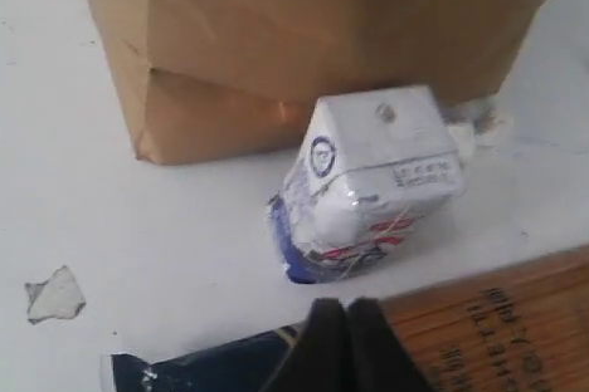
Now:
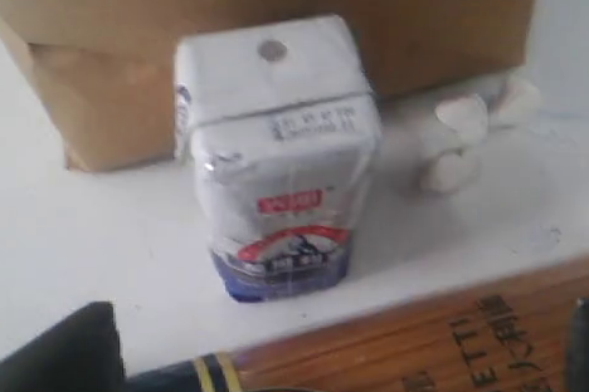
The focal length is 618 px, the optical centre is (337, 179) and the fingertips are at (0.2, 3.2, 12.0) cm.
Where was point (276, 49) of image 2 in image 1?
[389, 113]
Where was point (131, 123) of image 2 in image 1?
[217, 135]
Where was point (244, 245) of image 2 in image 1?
[337, 248]
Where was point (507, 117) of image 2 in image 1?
[490, 140]
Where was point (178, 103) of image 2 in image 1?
[316, 148]
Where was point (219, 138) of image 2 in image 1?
[360, 182]
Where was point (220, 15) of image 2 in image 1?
[345, 80]
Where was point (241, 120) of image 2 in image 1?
[373, 168]
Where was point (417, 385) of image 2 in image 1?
[449, 355]
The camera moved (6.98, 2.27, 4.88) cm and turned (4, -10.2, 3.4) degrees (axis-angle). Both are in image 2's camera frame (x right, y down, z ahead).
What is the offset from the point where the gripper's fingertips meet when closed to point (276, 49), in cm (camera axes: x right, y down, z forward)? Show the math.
In image 1: (389, 113)
Lens distortion: small
Corrected for the turn = (389, 113) rotated by (-4, 10.2, -3.4) degrees = (499, 149)
Shift in x = 499 - 276 = 223 px
Pixels from centre = 499 - 337 = 162 px
Depth = (focal length * move right - pixels from centre * move ahead) / shift = (618 * 6.98 - 162 * 4.88) / 223 = (4313.64 - 790.56) / 223 = 3523.08 / 223 = 15.8 cm
Right of the camera = (x - centre x) * depth / focal length = (276 - 337) * 15.8 / 618 = -1.6 cm
Down from the camera = (y - centre y) * depth / focal length = (49 - 179) * 15.8 / 618 = -3.3 cm
Offset = (right, down, depth) - fingertips = (-1.6, -3.3, 15.8) - (0.2, 3.2, 12.0) = (-1.8, -6.5, 3.8) cm
Is that point where the fingertips would close? no
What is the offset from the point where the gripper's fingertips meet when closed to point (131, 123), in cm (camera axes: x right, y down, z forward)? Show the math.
In image 1: (217, 135)
Lens distortion: small
Corrected for the turn = (217, 135) rotated by (-4, 10.2, -3.4) degrees = (328, 183)
Shift in x = 328 - 131 = 197 px
Pixels from centre = 328 - 337 = -9 px
Depth = (focal length * move right - pixels from centre * move ahead) / shift = (618 * 6.98 - (-9) * 4.88) / 197 = (4313.64 - (-43.92)) / 197 = 4357.56 / 197 = 22.1 cm
Right of the camera = (x - centre x) * depth / focal length = (131 - 337) * 22.1 / 618 = -7.4 cm
Down from the camera = (y - centre y) * depth / focal length = (123 - 179) * 22.1 / 618 = -2.0 cm
Offset = (right, down, depth) - fingertips = (-7.4, -2.0, 22.1) - (0.2, 3.2, 12.0) = (-7.6, -5.2, 10.1) cm
Is that point where the fingertips would close? no
